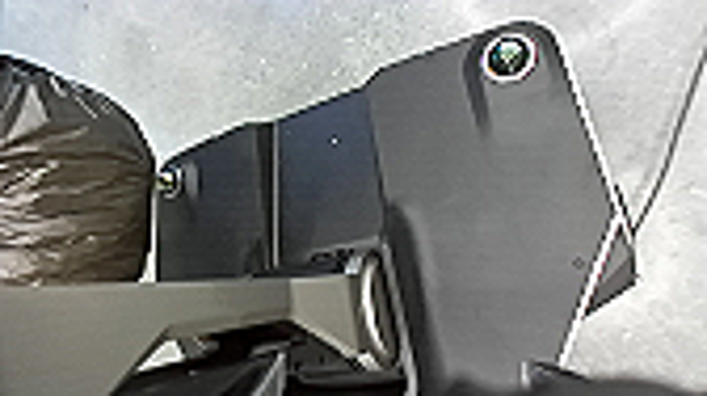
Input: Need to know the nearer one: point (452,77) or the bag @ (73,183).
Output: bag @ (73,183)
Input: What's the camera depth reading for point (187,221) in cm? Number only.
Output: 59.1
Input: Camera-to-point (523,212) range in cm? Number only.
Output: 38.8
